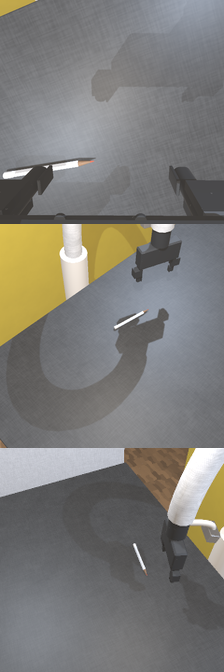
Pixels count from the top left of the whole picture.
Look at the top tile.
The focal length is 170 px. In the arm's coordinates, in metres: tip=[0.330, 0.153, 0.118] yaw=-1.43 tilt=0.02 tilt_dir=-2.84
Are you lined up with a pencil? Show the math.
Pencil: at (54, 166)
Where the gripper would land: (116, 130)
Gap right in the image ≈ -0.080 m
Gap up in the image ≈ -0.047 m
Image right, in the arm's axes = (cos(yaw), sin(yaw)) = (cos(-1.43), sin(-1.43)) = (0.140, -0.990)
Image up, in the arm's axes = (-sin(yaw), cos(yaw)) = (0.990, 0.140)
Move = gap right · image right + gap up · image up = -0.080 · (0.140, -0.990) + (-0.047) · (0.990, 0.140) = (-0.058, 0.073) m
New position = tip + move = (0.330, 0.153) + (-0.058, 0.073) = (0.272, 0.226) m
Length of the move = √((-0.058)² + 0.073²) = 0.093 m
Lined up (within 0.02 m)? 0.093 ≥ 0.02, so no
